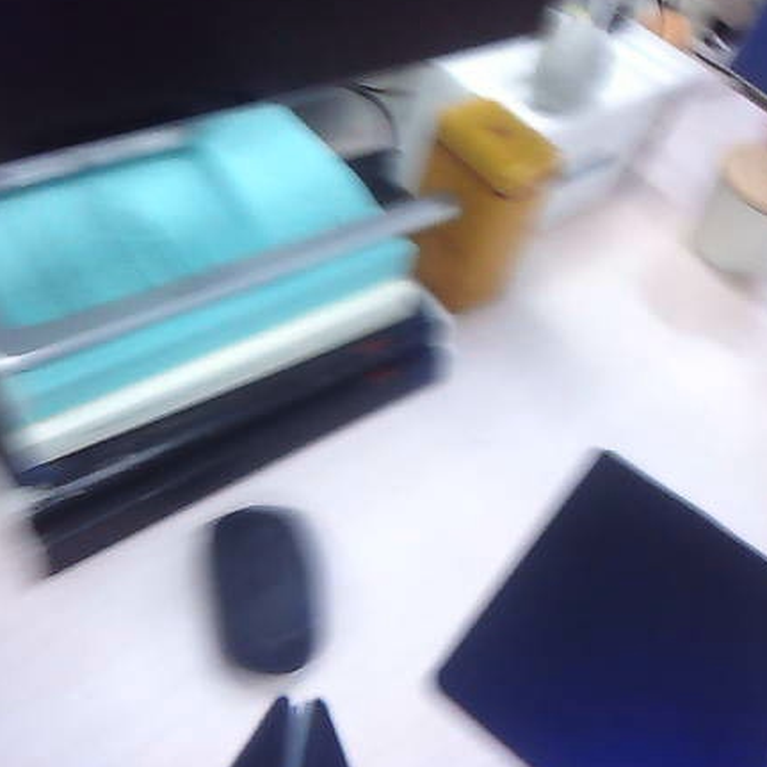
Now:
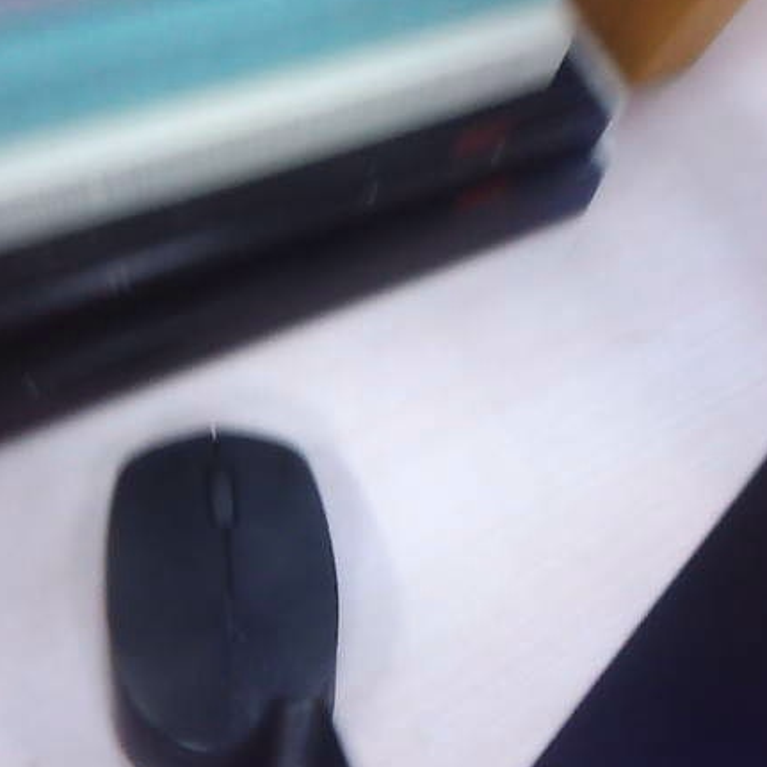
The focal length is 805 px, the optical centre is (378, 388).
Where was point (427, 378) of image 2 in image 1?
[365, 474]
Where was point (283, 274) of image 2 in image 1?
[281, 425]
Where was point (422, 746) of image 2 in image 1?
[381, 657]
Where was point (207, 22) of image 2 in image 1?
[238, 313]
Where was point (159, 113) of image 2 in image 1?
[218, 353]
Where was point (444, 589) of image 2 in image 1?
[385, 579]
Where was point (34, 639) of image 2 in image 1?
[174, 616]
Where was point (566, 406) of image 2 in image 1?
[446, 482]
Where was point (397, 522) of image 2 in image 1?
[356, 548]
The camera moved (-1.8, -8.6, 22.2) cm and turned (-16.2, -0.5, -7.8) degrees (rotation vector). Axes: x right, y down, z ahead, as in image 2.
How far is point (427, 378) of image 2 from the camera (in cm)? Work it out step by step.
Match in image 1: (365, 474)
Lens distortion: small
With the camera's turn undone = (365, 474) rotated by (16.2, 0.5, 7.8) degrees = (376, 243)
Shift in y = 243 - 378 = -135 px
Pixels from centre = 243 - 388 = -145 px
Depth = (focal length * move down - pixels from centre * move ahead) / shift = (805 * (-8.6) - (-145) * 22.2) / (-135) = (-6923 - (-3219)) / (-135) = -3704 / (-135) = 27.4 cm
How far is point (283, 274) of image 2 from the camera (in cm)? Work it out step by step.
Match in image 1: (281, 425)
Lens distortion: small
With the camera's turn undone = (281, 425) rotated by (16.2, 0.5, 7.8) degrees = (297, 181)
Shift in y = 181 - 274 = -93 px
Pixels from centre = 181 - 388 = -207 px
Depth = (focal length * move down - pixels from centre * move ahead) / shift = (805 * (-8.6) - (-207) * 22.2) / (-93) = (-6923 - (-4595.4)) / (-93) = -2327.6 / (-93) = 25.0 cm
